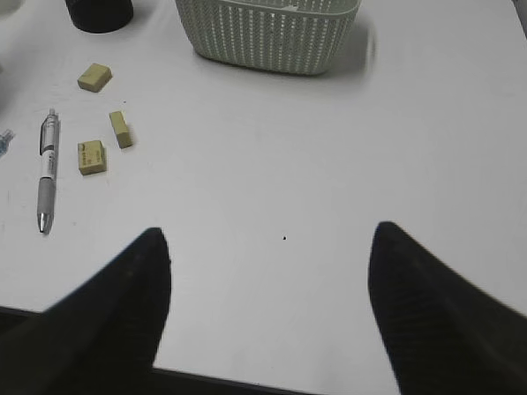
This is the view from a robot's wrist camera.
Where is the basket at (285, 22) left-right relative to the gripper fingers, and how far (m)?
right: 0.020 m
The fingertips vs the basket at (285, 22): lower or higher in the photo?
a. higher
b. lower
b
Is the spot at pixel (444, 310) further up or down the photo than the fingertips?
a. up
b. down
b
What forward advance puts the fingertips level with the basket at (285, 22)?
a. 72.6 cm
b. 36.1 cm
b
